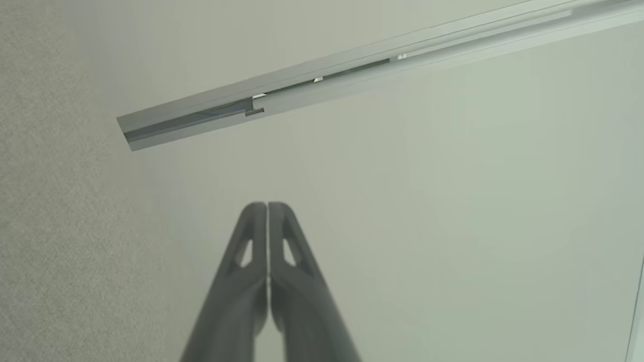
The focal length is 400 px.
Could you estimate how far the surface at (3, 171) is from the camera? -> Estimated at 7.3 inches.
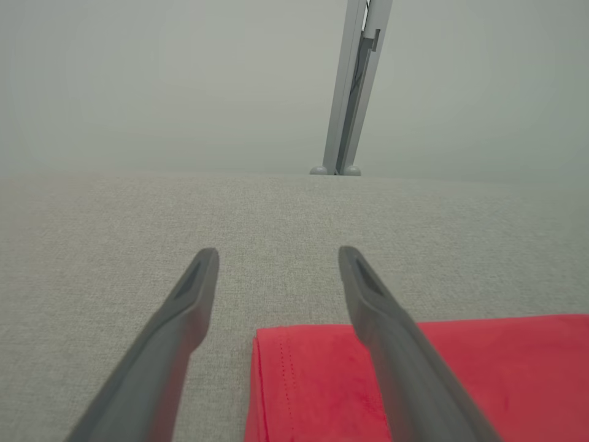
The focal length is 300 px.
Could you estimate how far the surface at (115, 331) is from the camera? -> Estimated at 7.1 inches.
